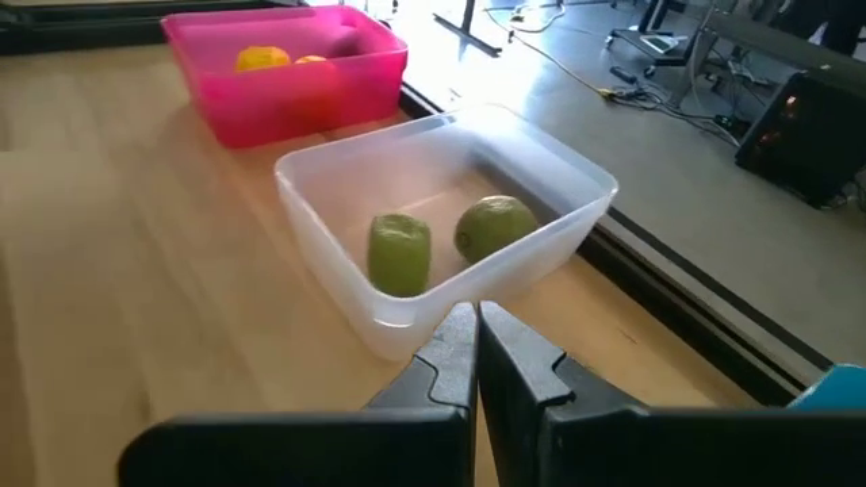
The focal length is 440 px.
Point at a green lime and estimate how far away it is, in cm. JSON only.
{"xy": [398, 245], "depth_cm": 25.1}
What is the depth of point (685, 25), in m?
3.723
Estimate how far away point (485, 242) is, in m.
0.274
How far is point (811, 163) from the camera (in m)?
2.129
